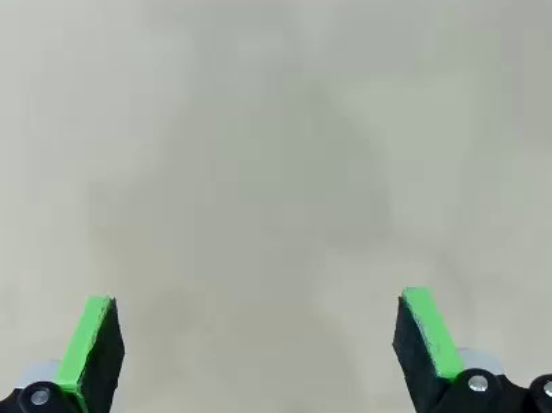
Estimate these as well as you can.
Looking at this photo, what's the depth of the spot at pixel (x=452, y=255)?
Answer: 24.7cm
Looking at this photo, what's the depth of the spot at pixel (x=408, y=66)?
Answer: 25.3cm
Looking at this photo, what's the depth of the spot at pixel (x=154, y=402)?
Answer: 25.6cm
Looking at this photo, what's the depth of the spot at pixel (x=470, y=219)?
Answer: 24.7cm
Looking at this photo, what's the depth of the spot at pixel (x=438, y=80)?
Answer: 25.1cm
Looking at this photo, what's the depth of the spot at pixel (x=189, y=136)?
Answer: 26.0cm
